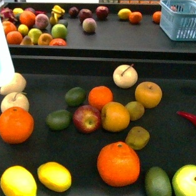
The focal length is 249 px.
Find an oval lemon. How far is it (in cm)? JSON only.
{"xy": [54, 175], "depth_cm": 54.3}
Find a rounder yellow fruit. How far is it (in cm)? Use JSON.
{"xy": [18, 183], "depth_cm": 51.5}
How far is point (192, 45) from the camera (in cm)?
120.0
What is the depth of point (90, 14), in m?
1.477
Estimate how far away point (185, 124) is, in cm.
73.3
